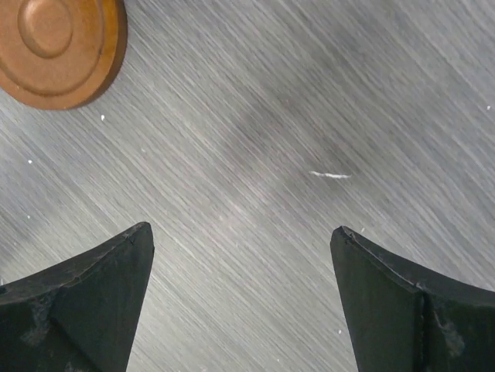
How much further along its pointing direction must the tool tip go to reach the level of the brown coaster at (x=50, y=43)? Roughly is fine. 13 centimetres
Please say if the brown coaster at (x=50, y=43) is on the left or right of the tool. Left
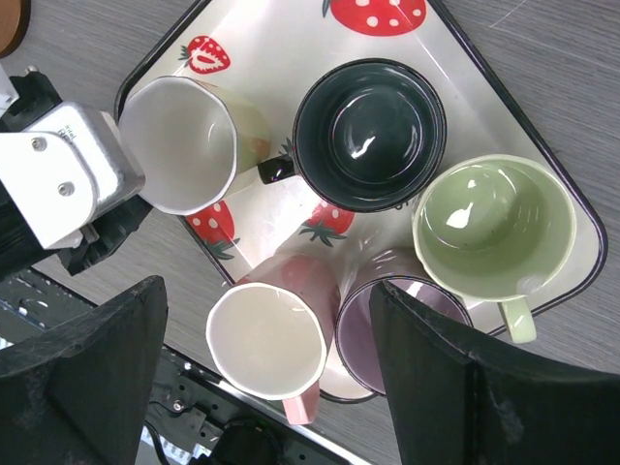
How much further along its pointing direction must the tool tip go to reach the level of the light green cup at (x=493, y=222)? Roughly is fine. 13 centimetres
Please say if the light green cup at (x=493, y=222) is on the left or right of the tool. Right
